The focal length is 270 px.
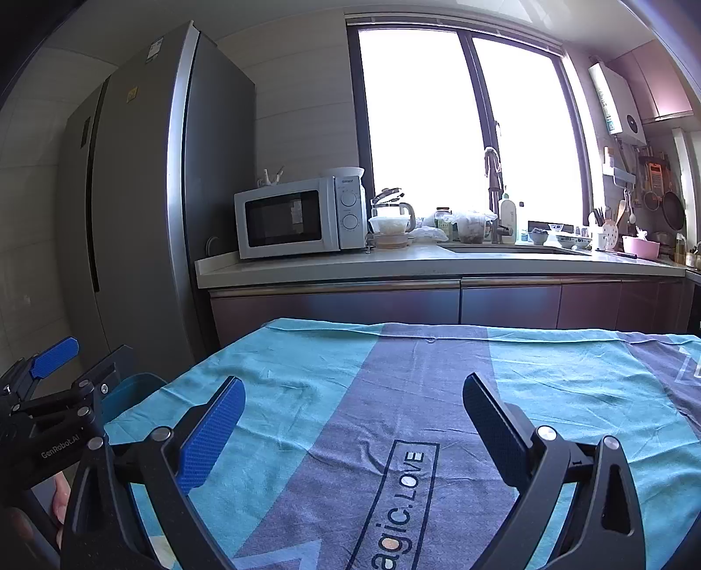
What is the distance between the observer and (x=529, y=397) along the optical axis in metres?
0.23

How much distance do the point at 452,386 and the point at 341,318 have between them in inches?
18.15

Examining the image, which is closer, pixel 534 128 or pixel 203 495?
pixel 203 495

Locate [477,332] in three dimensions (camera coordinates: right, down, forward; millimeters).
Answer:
(195, 44, 388)

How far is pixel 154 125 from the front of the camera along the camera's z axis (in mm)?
514

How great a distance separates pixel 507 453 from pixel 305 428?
0.21m

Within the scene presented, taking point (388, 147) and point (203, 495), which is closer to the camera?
point (203, 495)

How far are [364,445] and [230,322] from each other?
2.204 ft

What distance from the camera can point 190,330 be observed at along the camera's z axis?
704mm

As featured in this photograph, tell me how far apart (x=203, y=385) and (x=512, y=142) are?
5.520 ft

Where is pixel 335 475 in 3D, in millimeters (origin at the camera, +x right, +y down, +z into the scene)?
(-13, 132, 177)

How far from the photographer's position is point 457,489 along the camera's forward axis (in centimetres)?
15.1

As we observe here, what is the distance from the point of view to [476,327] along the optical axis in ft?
1.31

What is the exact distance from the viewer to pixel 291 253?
0.88 metres

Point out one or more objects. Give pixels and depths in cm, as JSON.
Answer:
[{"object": "microwave", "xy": [300, 221], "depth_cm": 85.6}]

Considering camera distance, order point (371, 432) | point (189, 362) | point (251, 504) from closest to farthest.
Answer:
point (251, 504) → point (371, 432) → point (189, 362)

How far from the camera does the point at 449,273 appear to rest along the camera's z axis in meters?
0.66

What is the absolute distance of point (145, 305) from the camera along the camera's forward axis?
0.67 meters
